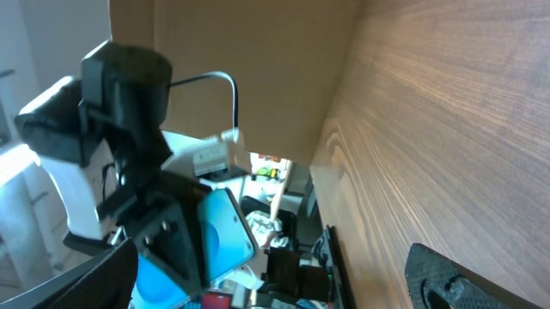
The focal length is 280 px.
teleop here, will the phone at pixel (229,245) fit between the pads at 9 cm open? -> yes
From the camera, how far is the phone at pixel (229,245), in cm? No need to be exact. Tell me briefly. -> The z-distance from the camera to the phone at pixel (229,245) is 22 cm.
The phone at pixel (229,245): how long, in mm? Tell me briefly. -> In real life, the phone at pixel (229,245) is about 64 mm long.
